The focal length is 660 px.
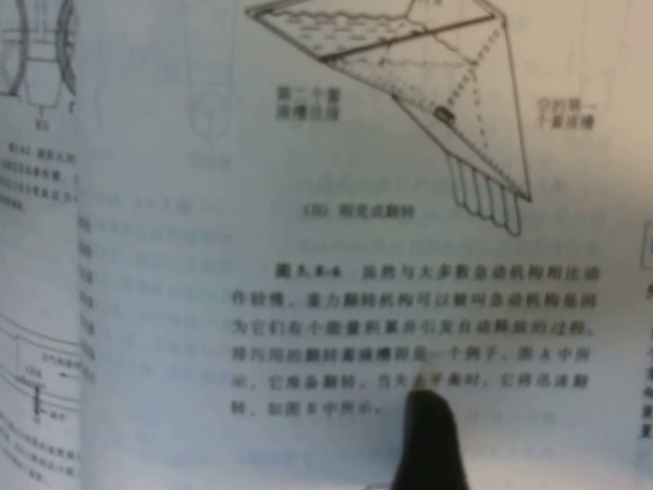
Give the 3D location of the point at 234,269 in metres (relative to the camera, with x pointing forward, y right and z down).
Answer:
(0.123, -0.017, 0.005)

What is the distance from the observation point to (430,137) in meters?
0.117

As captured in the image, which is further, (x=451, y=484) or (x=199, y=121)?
(x=199, y=121)

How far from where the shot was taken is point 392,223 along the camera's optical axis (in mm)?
120

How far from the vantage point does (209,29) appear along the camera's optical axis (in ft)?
0.385

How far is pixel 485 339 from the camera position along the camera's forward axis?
0.123 meters

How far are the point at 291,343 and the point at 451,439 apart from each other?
3.8 cm

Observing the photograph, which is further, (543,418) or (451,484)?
(543,418)

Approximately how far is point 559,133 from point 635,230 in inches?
0.87

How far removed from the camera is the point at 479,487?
0.128m

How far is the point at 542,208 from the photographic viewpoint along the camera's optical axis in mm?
119

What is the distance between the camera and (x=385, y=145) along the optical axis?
0.118 m

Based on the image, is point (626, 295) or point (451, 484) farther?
point (626, 295)

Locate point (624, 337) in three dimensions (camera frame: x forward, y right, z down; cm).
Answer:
(12.2, 5.5, 1.7)

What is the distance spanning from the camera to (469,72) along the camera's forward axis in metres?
0.116

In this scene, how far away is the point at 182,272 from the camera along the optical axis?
0.125m

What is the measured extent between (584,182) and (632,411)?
4.4 centimetres

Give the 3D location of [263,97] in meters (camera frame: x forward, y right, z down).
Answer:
(0.118, -0.011, -0.026)

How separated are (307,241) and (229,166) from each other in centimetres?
2.0

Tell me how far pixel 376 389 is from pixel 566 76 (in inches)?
2.57
